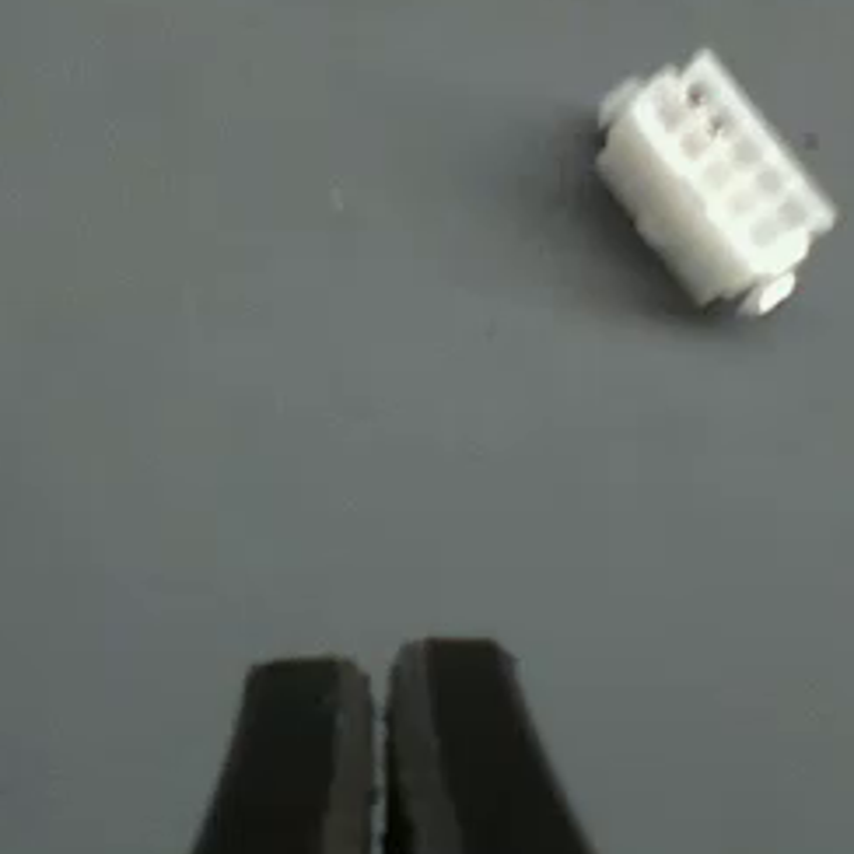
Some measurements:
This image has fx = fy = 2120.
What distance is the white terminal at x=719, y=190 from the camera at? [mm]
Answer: 242 mm
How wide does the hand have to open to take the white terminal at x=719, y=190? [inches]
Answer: 1.2 in
